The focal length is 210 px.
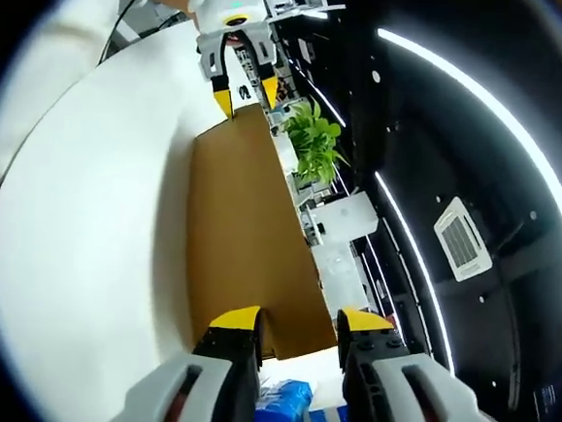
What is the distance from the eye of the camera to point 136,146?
148 millimetres

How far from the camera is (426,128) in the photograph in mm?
2103

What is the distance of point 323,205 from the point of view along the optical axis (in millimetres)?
5811

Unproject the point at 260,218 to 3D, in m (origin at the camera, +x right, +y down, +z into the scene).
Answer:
(-0.016, 0.006, 0.162)

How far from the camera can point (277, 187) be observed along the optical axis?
0.171 meters

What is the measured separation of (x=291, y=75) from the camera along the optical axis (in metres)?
5.097

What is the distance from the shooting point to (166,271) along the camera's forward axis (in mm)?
143

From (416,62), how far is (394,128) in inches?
53.67

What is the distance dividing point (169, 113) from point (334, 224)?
5.772 metres

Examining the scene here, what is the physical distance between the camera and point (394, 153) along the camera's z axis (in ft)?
10.528

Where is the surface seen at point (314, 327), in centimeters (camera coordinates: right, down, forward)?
(2.0, 7.2, 11.1)

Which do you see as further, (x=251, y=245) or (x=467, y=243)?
(x=467, y=243)

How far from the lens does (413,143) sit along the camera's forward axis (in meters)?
2.548

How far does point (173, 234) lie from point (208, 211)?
0.135 feet

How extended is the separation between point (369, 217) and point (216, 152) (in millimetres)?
5904

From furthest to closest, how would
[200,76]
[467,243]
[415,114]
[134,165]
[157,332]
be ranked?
[415,114] > [467,243] > [200,76] > [134,165] > [157,332]

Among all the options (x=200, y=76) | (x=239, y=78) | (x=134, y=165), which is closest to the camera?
(x=134, y=165)

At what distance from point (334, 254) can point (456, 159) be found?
2.081 metres

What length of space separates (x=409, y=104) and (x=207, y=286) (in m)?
3.243

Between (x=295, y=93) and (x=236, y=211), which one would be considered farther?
(x=295, y=93)

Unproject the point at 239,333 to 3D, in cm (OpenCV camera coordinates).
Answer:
(-2.0, 5.5, 8.0)

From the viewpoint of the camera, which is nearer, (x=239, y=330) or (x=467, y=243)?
(x=239, y=330)

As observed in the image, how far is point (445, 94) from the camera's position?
1.482m
